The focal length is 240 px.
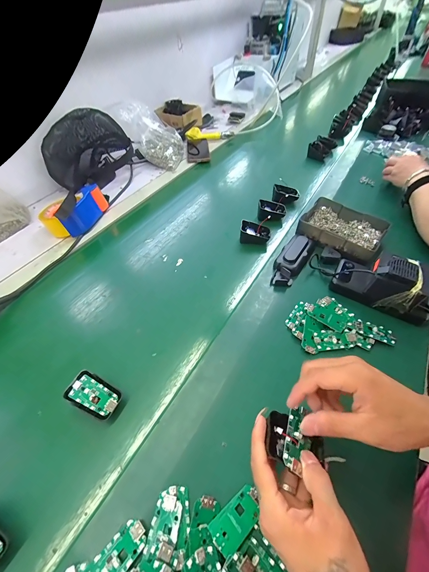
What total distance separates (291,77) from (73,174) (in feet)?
4.47

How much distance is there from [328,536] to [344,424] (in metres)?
0.08

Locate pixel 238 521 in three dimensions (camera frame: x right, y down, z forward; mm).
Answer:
(25, 250, 259)

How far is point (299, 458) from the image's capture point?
237 mm

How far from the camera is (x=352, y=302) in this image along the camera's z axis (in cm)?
44.2

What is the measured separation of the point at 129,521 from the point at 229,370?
20.1 cm

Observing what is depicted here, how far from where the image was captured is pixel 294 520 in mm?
203

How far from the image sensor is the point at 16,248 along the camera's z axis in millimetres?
573

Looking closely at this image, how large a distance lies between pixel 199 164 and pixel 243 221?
1.334ft

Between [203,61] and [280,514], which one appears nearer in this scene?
[280,514]

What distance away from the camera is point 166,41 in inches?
36.22

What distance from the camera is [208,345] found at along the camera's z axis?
39.7 centimetres

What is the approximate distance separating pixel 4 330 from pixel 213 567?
51.5cm

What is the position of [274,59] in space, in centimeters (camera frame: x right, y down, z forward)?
(27.6, -103.7, 111.9)

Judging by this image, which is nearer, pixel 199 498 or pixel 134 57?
pixel 199 498

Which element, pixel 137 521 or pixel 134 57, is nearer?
pixel 137 521

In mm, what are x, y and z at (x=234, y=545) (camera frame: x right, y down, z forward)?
(20, 261, 245)

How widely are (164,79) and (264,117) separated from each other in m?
0.46

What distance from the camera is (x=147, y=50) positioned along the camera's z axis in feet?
3.01

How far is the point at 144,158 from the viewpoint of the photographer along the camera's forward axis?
84.3 centimetres

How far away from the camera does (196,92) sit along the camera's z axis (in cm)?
115.3

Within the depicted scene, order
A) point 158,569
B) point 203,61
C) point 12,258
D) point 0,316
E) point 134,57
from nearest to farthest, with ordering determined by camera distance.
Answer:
point 158,569 → point 0,316 → point 12,258 → point 134,57 → point 203,61

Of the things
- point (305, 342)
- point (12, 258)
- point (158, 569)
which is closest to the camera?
point (158, 569)
